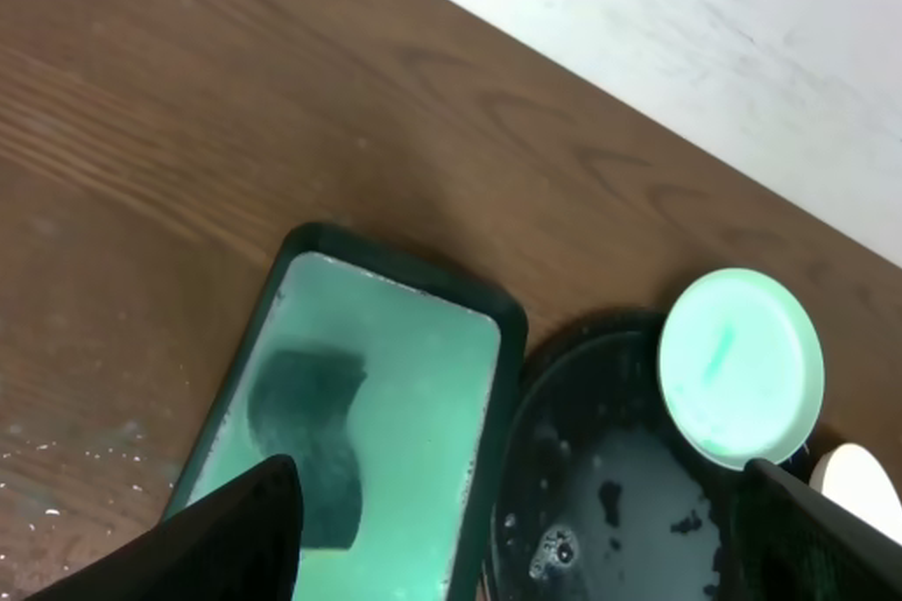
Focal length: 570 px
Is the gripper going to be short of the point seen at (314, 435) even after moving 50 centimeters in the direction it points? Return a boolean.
false

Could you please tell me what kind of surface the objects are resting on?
They are resting on a brown surface with a wood grain.

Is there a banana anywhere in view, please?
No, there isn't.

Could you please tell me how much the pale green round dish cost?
Sorry, I can't tell from the photo.

